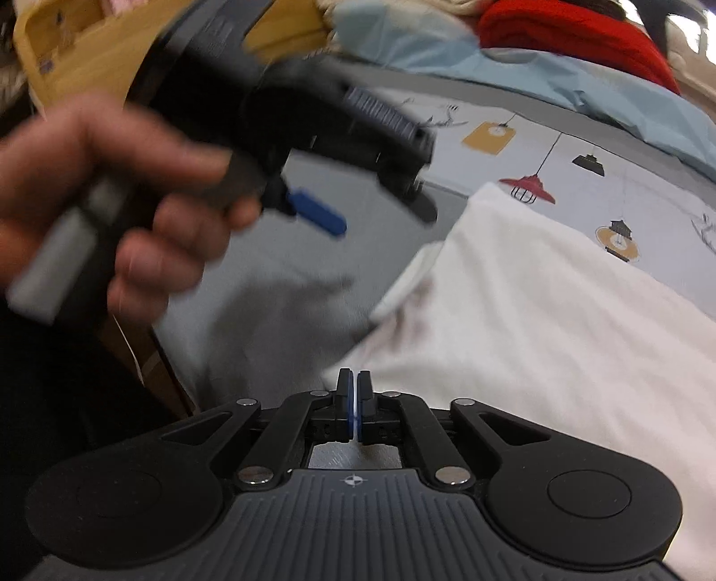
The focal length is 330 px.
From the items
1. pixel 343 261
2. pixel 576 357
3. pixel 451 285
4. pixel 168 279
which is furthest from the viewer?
pixel 343 261

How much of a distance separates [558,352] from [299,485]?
242 millimetres

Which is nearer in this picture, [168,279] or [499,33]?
[168,279]

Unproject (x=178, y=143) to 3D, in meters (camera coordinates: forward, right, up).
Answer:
(0.110, -0.070, 0.062)

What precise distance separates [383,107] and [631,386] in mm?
275

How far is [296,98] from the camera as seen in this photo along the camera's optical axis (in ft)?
0.421

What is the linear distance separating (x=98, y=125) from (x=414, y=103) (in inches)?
25.37

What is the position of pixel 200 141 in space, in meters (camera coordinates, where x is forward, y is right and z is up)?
(0.133, -0.072, 0.074)

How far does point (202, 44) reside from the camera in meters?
0.102

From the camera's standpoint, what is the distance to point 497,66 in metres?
0.648

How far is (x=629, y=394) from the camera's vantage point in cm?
19.4

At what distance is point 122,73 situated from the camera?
1.991ft

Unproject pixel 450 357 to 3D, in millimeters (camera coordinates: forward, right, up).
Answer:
(247, 74, -44)

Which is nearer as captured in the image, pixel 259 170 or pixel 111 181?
pixel 111 181

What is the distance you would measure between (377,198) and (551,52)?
2.218 ft

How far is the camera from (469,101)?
1.923 ft

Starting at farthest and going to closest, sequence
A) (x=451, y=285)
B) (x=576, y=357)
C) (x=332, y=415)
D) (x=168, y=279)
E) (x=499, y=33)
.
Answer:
(x=499, y=33) > (x=451, y=285) > (x=576, y=357) > (x=168, y=279) > (x=332, y=415)

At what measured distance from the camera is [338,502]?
0.166 ft

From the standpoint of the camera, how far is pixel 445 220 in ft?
1.192

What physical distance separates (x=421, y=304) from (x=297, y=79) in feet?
0.660

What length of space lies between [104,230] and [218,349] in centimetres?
20.9

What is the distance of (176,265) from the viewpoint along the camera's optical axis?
130mm

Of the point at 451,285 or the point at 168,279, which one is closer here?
the point at 168,279
